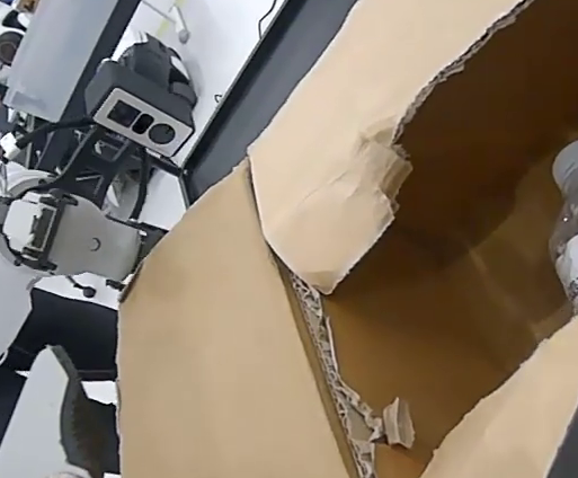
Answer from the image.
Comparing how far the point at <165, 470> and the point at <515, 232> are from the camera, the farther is the point at <515, 232>.
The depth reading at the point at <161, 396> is 260 millimetres.
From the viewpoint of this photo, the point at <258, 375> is 220 millimetres away.
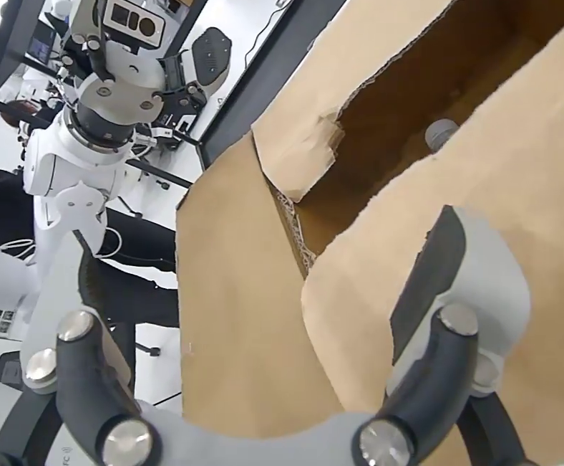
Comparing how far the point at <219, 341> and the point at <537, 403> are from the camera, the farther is the point at <219, 341>.
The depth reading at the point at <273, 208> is 262 millimetres.
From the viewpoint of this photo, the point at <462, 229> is 80 millimetres away.
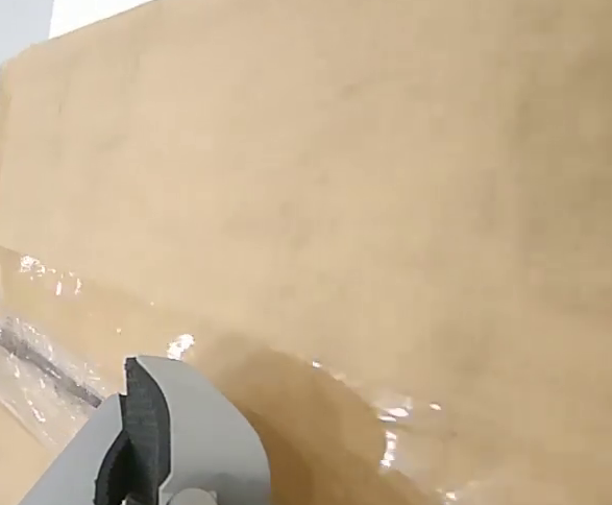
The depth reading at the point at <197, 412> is 87 millimetres.
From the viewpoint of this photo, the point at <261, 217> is 133 millimetres away.
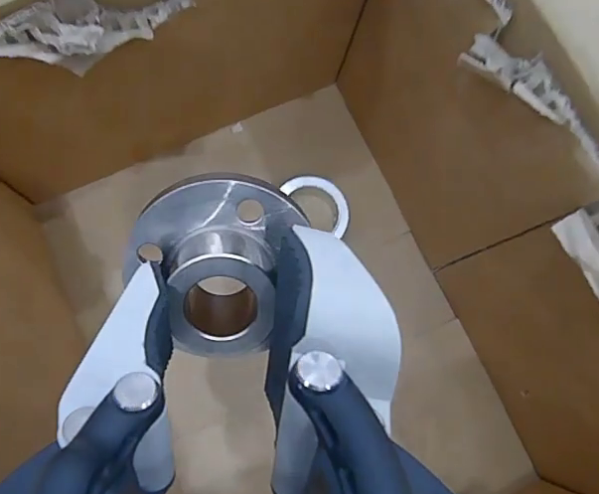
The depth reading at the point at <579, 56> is 177 millimetres.
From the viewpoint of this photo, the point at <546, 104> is 183 millimetres away.
